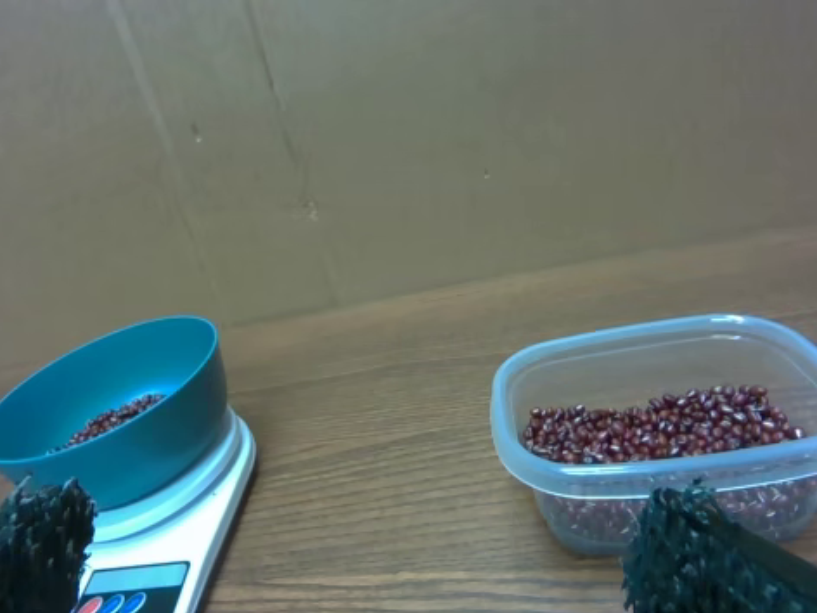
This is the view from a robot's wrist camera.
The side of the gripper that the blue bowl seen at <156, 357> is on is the left.
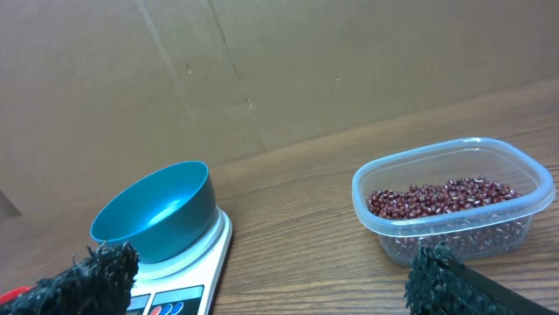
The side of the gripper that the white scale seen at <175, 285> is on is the left.
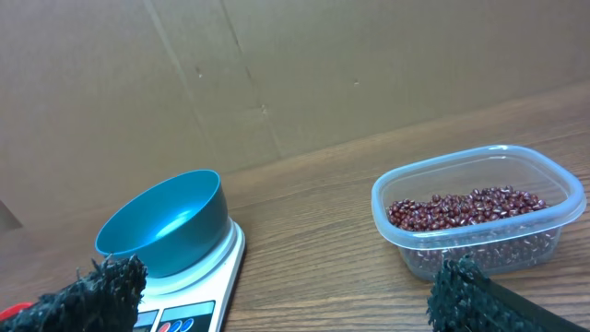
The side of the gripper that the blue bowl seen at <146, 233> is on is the left.
